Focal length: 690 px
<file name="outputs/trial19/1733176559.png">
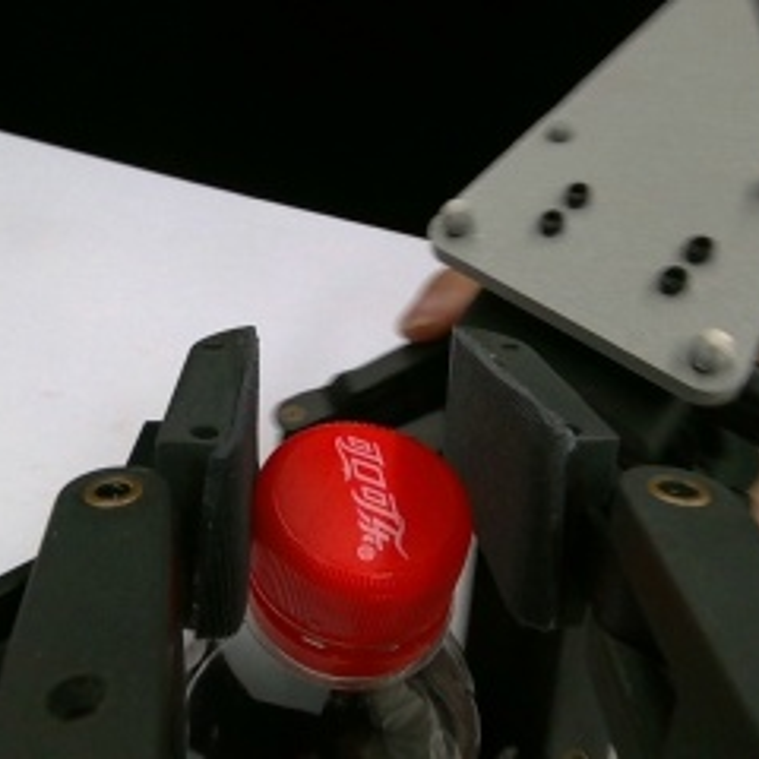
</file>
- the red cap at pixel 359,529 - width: 29 mm.
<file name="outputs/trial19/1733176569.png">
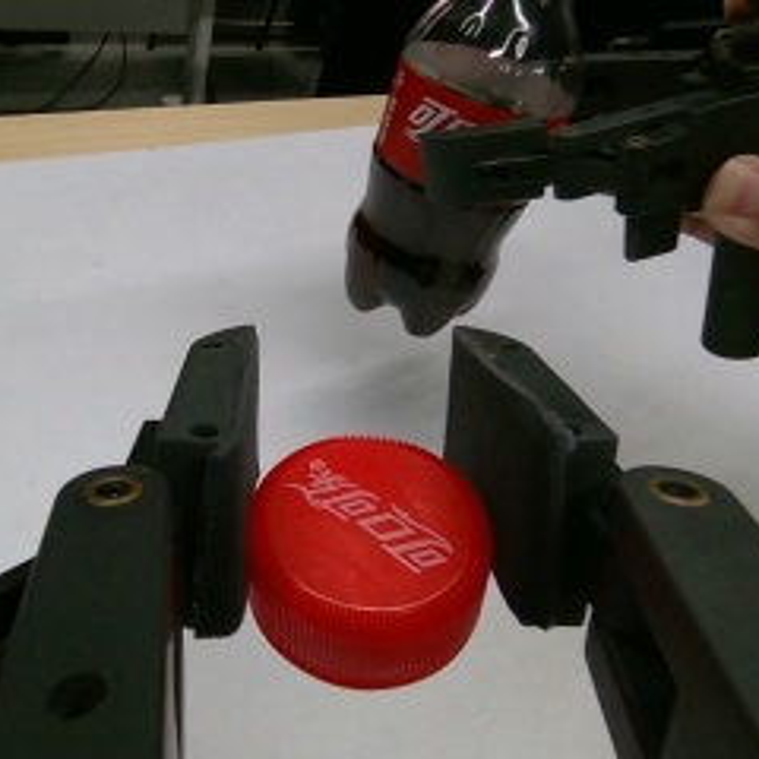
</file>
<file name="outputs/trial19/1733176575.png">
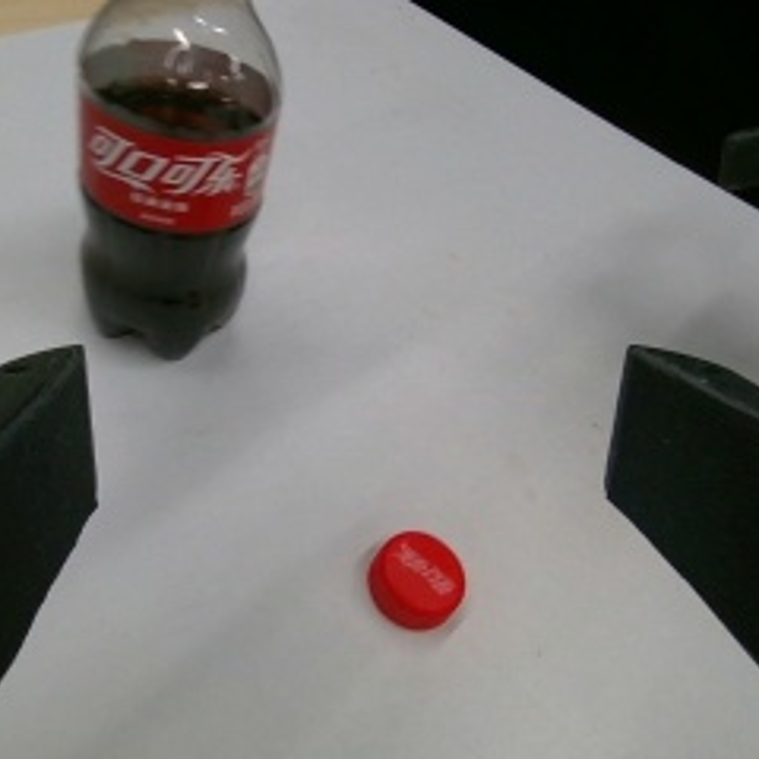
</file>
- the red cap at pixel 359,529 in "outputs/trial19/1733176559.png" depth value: 95 mm.
